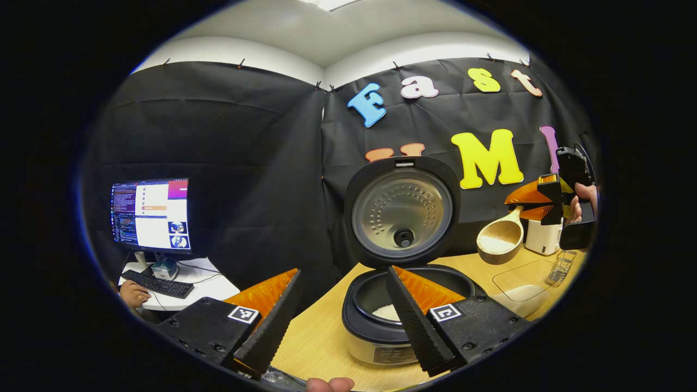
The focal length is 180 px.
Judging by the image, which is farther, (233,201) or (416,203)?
(233,201)

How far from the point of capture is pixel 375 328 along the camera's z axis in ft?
0.508

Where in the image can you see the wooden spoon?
(500, 237)

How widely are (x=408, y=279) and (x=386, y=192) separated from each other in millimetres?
198

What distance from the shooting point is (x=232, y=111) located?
0.617m

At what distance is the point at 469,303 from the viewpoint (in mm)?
59

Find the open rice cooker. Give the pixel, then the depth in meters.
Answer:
(366, 328), 0.155 meters

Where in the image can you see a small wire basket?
(561, 267)

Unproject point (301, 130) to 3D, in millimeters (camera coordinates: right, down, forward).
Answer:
(-270, -447, 933)

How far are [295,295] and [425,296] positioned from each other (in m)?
0.096

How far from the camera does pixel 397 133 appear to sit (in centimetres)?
83.0

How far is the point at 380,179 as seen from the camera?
0.915 feet

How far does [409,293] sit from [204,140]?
889 mm

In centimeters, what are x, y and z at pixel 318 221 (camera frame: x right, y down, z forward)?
(-15.8, 15.6, 95.3)

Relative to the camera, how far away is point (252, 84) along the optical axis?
658 millimetres

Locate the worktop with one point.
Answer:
(322,338)

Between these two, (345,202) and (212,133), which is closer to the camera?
(345,202)

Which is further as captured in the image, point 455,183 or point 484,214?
point 484,214

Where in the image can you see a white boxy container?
[542, 237]

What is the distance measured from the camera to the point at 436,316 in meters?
0.058

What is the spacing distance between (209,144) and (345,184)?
2.425 ft

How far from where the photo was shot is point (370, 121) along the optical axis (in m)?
0.913
